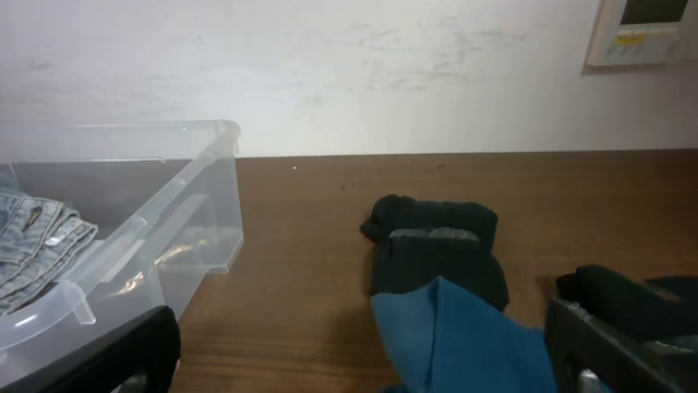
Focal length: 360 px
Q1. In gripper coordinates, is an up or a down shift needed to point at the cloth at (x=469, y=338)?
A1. down

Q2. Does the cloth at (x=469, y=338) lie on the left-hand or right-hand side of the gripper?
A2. right

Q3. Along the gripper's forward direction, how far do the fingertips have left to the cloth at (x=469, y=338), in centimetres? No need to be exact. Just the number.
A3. 8

